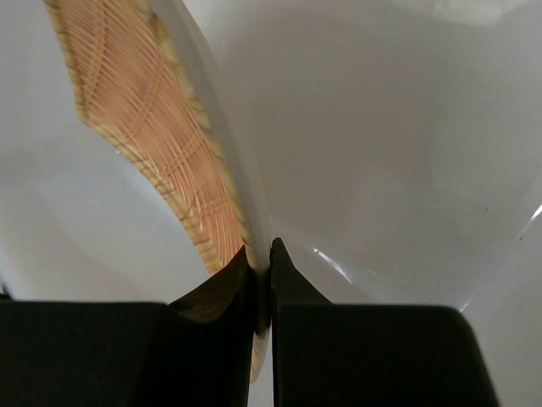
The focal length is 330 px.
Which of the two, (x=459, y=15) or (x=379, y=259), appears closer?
(x=459, y=15)

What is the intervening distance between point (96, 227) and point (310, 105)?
194mm

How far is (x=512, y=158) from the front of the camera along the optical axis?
143 mm

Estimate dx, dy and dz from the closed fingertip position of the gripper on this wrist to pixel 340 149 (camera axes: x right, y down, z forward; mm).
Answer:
(42, -49, 42)

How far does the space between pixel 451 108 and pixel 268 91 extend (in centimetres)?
10.9

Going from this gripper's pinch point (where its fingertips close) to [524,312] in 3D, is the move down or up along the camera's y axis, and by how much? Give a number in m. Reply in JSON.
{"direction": "down", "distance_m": 0.033}

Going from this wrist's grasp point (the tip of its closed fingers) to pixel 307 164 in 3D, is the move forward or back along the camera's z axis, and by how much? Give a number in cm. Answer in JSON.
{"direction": "forward", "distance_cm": 5.7}

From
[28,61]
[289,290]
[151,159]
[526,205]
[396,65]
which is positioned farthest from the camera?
[28,61]

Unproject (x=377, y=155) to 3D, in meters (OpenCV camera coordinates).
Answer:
(0.053, -0.024, 0.179)

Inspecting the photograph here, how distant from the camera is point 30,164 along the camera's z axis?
270 millimetres

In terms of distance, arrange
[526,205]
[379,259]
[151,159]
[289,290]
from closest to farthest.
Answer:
1. [289,290]
2. [526,205]
3. [379,259]
4. [151,159]

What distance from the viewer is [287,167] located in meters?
0.216

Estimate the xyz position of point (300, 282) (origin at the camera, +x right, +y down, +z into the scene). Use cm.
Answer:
(0.6, 2.2, 9.2)

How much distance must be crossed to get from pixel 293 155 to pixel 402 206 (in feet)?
0.241

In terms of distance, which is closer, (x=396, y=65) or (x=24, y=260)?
(x=396, y=65)

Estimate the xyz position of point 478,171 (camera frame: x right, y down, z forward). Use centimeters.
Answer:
(9.2, -1.4, 15.2)

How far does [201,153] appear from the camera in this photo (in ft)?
0.596

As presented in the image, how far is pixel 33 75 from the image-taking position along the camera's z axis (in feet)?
0.867

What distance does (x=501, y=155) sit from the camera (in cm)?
14.6

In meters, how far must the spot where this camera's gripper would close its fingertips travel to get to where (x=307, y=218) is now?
0.070

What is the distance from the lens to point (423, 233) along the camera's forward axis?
172mm

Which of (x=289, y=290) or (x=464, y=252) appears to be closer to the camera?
(x=289, y=290)

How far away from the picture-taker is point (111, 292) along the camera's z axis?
22.6cm

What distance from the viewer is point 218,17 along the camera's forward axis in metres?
0.227

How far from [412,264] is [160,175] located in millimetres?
162

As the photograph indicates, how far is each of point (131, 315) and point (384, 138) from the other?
164 mm

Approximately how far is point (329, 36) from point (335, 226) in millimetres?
109
